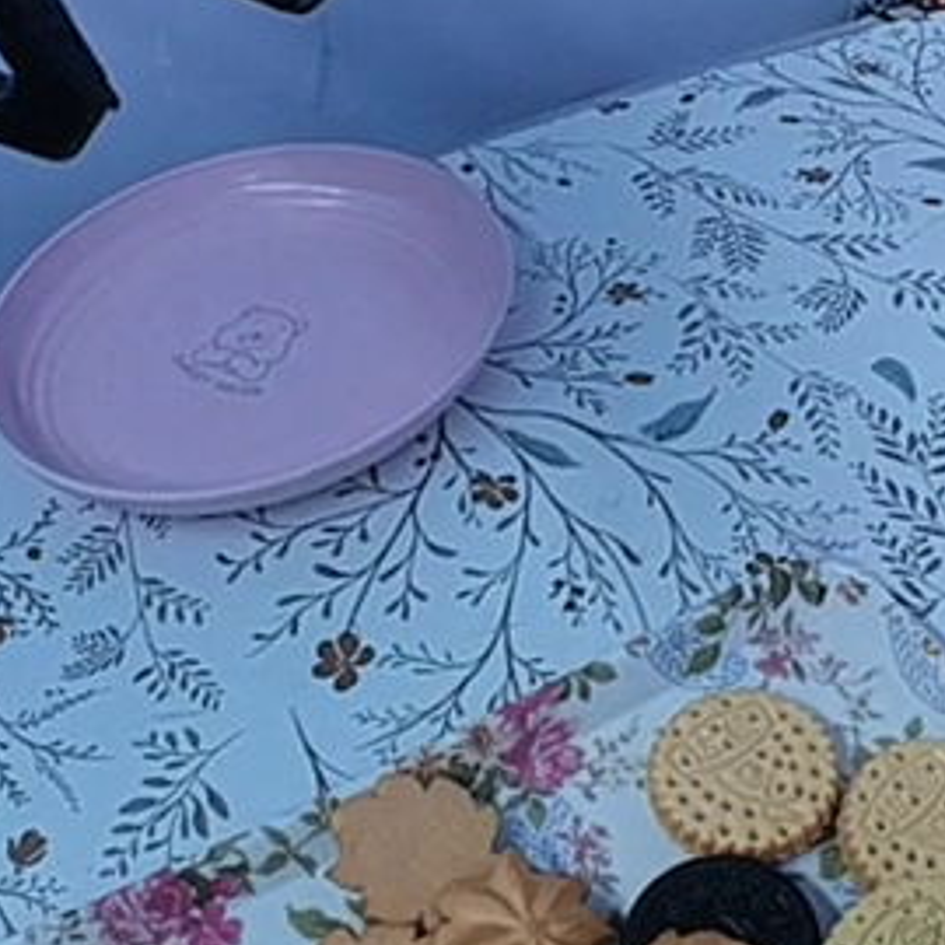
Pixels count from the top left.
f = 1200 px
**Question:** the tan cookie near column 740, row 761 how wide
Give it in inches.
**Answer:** 1.8

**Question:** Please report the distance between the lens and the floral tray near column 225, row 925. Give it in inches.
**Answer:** 10.9

